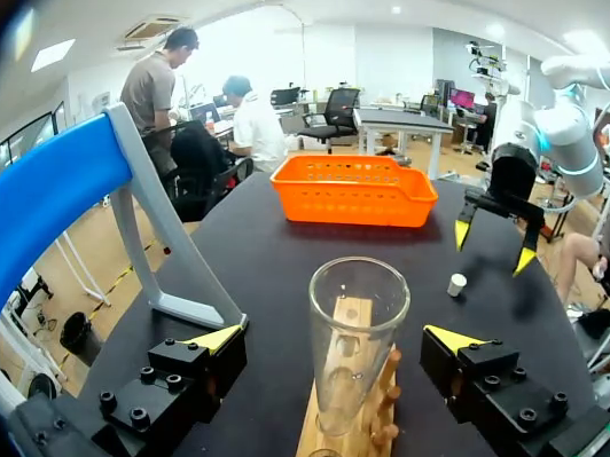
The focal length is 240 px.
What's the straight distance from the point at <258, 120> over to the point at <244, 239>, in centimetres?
Around 138.8 centimetres.
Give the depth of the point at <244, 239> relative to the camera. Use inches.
Around 16.9 inches.
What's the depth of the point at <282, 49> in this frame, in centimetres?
Around 407.9 centimetres.
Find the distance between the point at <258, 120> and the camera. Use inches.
Around 61.5 inches.
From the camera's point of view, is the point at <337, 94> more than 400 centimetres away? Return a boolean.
False
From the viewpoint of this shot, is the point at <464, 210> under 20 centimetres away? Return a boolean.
False
